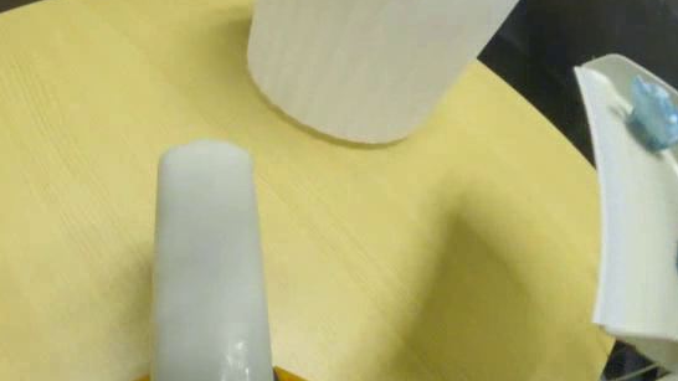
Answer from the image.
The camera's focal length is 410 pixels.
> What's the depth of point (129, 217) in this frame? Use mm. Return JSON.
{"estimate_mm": 200}
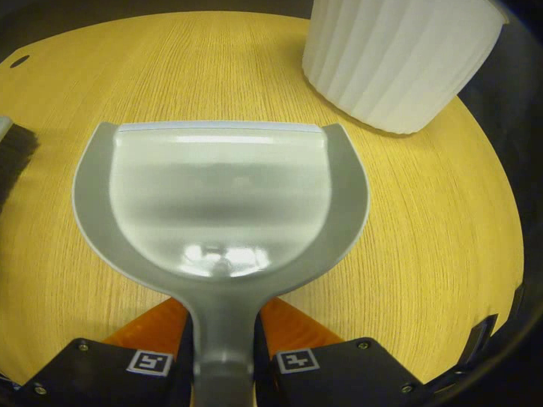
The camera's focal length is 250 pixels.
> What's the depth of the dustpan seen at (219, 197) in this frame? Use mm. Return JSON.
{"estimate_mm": 165}
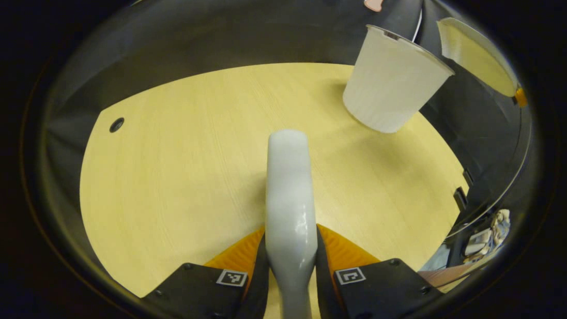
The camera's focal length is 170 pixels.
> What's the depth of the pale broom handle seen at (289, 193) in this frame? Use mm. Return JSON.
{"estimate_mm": 119}
